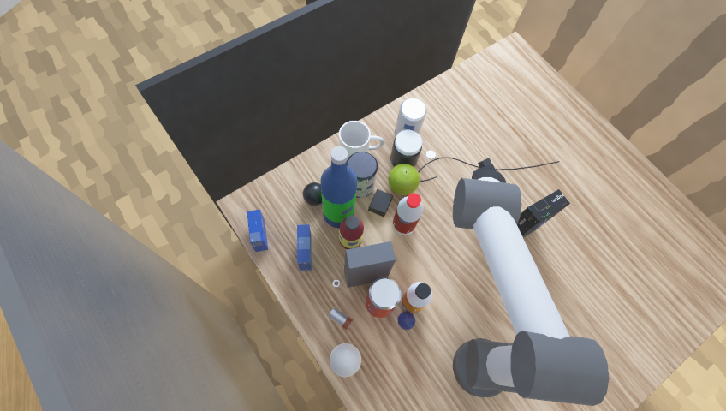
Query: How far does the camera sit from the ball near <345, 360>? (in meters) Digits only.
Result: 0.876
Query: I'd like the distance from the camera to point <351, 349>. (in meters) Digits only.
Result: 0.892
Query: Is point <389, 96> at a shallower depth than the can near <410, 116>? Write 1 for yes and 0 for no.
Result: 0
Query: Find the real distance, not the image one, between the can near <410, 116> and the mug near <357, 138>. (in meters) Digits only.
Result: 0.165
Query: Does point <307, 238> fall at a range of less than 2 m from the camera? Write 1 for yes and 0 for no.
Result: 1
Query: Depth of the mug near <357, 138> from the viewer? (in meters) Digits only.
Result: 1.139
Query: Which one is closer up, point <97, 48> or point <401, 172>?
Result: point <401, 172>
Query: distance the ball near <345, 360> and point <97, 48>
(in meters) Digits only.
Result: 2.254
